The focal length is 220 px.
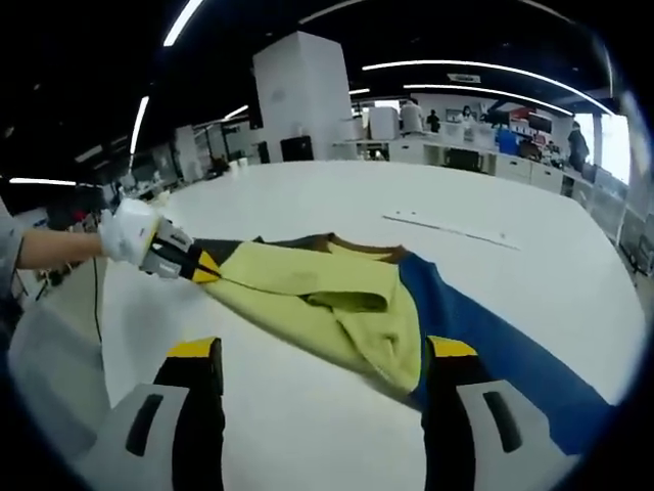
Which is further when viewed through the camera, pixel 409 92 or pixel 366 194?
pixel 409 92

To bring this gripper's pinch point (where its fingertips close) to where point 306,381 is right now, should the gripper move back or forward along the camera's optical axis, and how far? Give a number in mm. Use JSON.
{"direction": "forward", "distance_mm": 38}

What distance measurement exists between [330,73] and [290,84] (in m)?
0.65

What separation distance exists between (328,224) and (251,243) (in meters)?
0.16

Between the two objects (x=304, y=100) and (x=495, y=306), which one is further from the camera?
(x=304, y=100)

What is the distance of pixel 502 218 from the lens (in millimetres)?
361

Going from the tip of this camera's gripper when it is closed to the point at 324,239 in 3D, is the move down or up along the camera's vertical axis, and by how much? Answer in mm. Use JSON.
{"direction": "up", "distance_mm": 67}

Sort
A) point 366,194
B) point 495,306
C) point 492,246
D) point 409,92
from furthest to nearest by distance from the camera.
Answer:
1. point 409,92
2. point 366,194
3. point 492,246
4. point 495,306

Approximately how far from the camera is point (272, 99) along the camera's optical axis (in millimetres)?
2646

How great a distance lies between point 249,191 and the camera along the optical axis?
795mm

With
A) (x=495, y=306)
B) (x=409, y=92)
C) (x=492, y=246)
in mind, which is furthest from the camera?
(x=409, y=92)

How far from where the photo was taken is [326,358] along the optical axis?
0.599 ft

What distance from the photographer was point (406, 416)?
0.12 metres

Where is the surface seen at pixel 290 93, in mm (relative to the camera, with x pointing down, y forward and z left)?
(-2112, 2430, 441)

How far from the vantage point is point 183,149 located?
4.82 m

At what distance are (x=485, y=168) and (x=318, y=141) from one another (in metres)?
2.38

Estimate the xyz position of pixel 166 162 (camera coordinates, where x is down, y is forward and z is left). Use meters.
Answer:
(-2.349, 4.534, 4.364)

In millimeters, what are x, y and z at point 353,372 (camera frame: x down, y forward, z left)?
(112, 167, -27)

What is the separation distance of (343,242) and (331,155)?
9.303ft

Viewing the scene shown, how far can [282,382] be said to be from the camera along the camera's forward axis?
0.545 feet

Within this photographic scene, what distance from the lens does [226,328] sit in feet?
0.75

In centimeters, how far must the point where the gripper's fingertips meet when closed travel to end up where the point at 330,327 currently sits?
8.9

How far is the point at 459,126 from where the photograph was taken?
158.1 cm

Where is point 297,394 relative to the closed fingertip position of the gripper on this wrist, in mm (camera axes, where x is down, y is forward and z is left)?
(72, 26, 33)

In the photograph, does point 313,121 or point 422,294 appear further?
point 313,121

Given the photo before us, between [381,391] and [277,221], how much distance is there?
1.355 ft

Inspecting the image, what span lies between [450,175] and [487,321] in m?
0.68
